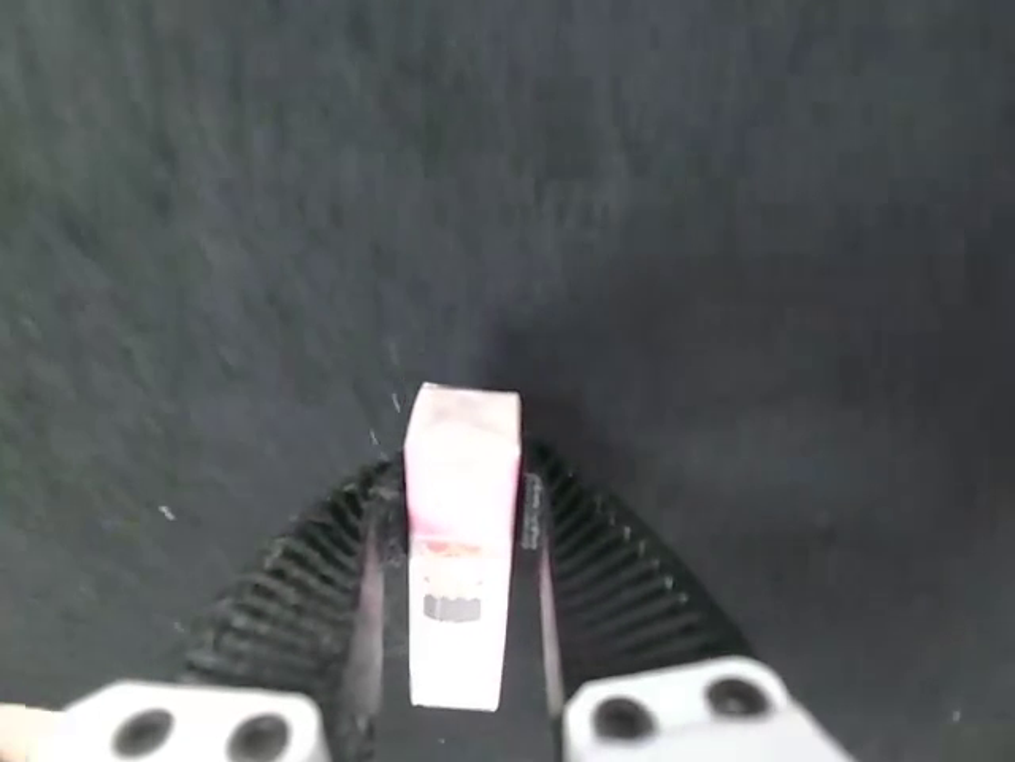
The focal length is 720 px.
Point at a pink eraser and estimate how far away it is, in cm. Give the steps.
Pixel: (463, 440)
Endpoints: (409, 543), (512, 552)
Apparent span = √((512 - 409)² + (552 - 543)²) = 103 px
True span ≈ 1.7 cm
Distance = focal length × true span / apparent span = 720 × 1.7 / 103 = 11.9 cm
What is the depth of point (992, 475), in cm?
13.2
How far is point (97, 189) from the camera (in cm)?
12.0
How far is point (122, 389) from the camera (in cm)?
14.0
